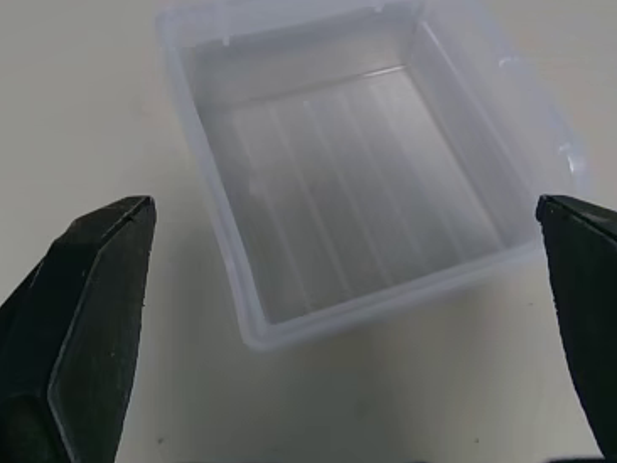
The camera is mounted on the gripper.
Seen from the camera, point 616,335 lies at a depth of 9.7 centimeters.
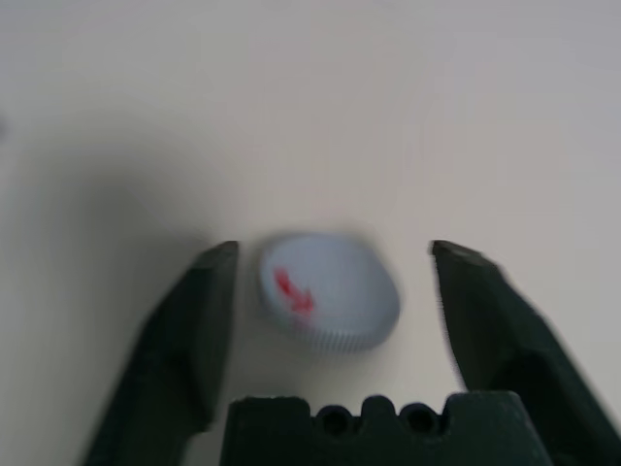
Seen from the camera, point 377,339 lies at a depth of 15.0 centimeters.
